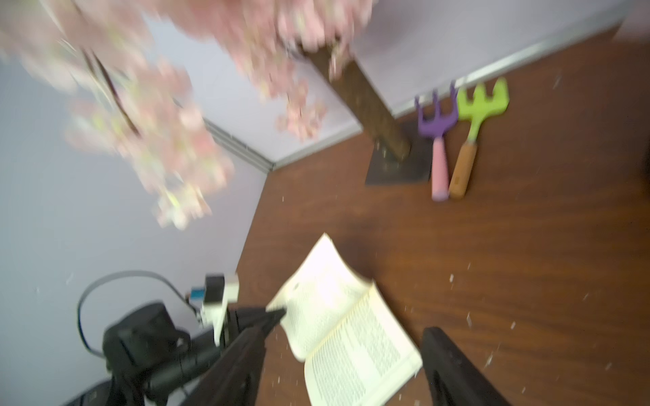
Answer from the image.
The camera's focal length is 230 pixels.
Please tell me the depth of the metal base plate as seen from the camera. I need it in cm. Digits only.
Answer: 48.0
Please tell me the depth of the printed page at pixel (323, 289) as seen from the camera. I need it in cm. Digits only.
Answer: 40.0
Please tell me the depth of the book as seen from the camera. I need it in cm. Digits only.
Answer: 36.9
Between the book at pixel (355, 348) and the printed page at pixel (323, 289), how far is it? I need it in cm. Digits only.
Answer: 9.9
